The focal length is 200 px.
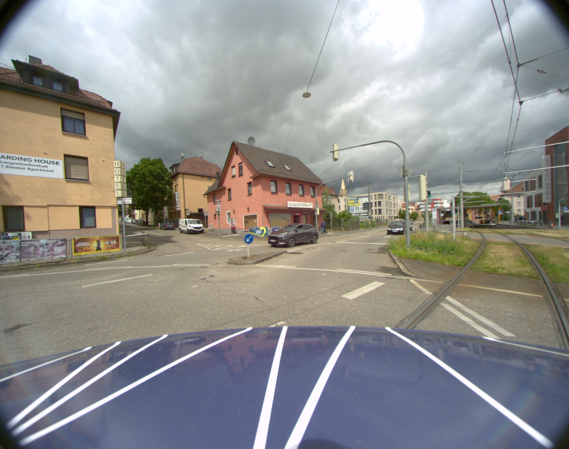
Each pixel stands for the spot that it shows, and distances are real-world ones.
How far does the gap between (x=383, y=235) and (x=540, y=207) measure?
1849 inches

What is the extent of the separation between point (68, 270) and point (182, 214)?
106 ft

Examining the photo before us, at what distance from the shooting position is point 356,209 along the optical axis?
45.1 metres

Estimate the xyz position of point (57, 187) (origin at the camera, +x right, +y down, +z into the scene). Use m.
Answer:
(-12.30, -2.12, 10.76)

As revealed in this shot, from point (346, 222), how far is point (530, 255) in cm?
2391

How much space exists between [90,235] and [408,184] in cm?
1745

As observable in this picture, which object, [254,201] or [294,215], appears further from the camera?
[294,215]

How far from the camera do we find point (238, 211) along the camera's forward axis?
2355 cm

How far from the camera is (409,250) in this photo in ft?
30.6

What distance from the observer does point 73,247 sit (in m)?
9.02

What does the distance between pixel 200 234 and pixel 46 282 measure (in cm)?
1787

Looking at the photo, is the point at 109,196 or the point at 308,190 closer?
the point at 109,196

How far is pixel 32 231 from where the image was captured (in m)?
10.2

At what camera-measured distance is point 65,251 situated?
347 inches

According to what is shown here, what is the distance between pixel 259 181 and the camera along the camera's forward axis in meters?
20.3

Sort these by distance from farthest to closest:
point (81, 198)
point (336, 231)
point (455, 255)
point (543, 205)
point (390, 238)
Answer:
point (543, 205) → point (336, 231) → point (390, 238) → point (81, 198) → point (455, 255)

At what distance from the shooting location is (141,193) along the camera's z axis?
3913 centimetres

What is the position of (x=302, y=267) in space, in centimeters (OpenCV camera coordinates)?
(69, 164, 807)

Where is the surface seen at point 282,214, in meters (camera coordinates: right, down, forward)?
(-0.38, -1.30, 21.86)

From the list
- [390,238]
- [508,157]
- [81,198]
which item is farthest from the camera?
[390,238]

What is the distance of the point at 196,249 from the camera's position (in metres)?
13.6

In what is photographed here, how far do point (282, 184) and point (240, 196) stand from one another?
5.06 meters

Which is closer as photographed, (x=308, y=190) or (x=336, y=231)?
(x=308, y=190)
